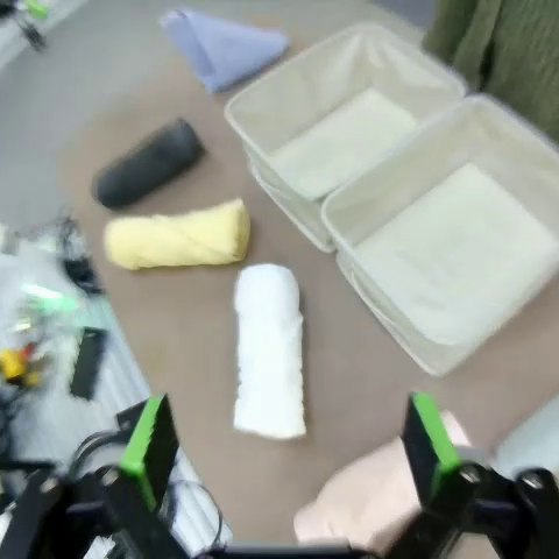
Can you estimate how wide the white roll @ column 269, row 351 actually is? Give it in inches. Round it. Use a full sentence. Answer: The true width of the white roll @ column 269, row 351 is 3 inches.
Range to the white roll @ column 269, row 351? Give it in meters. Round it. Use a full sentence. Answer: The camera sees the white roll @ column 269, row 351 at a depth of 0.49 meters.
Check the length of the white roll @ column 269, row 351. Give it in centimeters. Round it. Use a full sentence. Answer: The span of the white roll @ column 269, row 351 along its longest direction is 21 centimeters.
